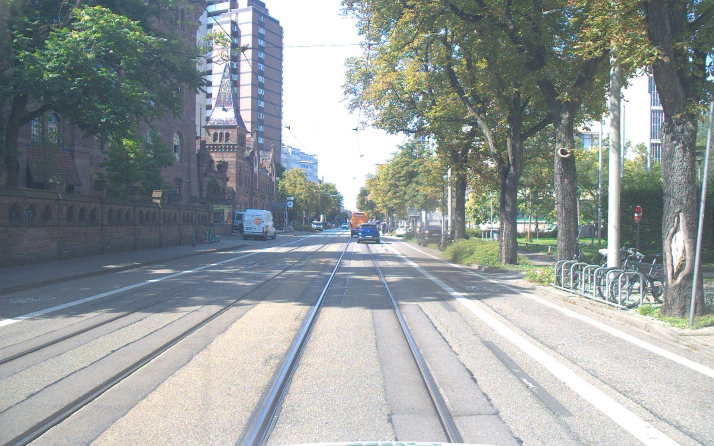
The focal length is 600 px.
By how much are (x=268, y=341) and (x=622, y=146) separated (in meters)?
10.0

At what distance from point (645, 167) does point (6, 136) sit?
48.0 m

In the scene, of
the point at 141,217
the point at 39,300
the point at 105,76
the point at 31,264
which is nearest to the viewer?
the point at 39,300

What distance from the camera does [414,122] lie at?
3256cm

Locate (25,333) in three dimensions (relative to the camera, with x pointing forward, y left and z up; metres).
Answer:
(8.04, 4.52, -1.46)

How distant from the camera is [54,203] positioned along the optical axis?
20.3 m

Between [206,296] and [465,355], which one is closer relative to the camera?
[465,355]

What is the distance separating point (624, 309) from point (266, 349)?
719 cm

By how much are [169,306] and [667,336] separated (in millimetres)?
8169

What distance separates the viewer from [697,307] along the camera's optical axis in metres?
9.50

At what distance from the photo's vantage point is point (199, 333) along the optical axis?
8.09 m

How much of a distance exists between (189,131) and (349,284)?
4075 cm

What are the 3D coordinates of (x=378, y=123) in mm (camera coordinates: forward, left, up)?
(30671, -794, 4678)

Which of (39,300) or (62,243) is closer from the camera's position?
(39,300)

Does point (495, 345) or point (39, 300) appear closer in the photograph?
point (495, 345)

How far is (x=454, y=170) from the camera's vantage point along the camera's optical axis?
1419 inches

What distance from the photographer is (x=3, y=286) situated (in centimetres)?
1355

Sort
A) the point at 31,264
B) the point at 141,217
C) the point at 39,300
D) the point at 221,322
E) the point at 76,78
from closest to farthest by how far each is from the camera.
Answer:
the point at 221,322 → the point at 39,300 → the point at 31,264 → the point at 76,78 → the point at 141,217

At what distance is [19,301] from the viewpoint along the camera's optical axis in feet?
38.1

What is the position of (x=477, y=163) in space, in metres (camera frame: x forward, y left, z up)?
(31.73, -6.06, 2.82)

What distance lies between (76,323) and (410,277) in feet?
32.3

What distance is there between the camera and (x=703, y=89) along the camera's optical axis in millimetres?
10088

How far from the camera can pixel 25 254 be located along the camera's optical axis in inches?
732
